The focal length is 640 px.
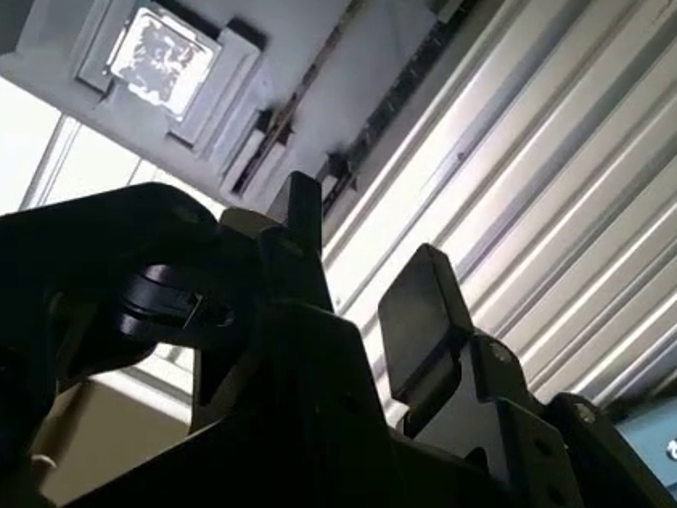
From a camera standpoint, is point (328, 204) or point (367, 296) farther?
point (367, 296)

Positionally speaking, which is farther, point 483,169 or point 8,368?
point 483,169

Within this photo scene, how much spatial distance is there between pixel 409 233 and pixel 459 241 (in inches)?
1.00

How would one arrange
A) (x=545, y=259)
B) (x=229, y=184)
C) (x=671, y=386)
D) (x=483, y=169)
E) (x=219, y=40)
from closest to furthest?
(x=219, y=40)
(x=229, y=184)
(x=483, y=169)
(x=545, y=259)
(x=671, y=386)

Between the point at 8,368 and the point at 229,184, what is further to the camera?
the point at 229,184

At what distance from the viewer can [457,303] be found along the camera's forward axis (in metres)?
0.132

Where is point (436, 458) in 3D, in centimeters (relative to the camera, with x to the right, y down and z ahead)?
(1.3, 2.8, 8.7)

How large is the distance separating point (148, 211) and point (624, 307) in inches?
11.68

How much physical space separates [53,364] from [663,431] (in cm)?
33.9

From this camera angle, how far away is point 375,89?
0.890 feet

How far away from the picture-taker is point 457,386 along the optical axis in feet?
0.376

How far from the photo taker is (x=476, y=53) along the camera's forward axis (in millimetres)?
274

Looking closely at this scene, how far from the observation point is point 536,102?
28.4 centimetres

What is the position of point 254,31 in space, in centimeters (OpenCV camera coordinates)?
(-3.4, -9.1, 26.1)

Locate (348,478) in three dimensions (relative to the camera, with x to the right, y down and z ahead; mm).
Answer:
(1, 24, 68)

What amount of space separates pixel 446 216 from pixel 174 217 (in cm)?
22.2

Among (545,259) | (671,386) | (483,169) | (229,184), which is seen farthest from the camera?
(671,386)

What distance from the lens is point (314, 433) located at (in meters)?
0.073

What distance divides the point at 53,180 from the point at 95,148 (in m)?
0.028

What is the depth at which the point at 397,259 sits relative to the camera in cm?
32.2

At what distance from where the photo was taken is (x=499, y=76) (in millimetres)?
279

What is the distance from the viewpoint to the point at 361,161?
286mm
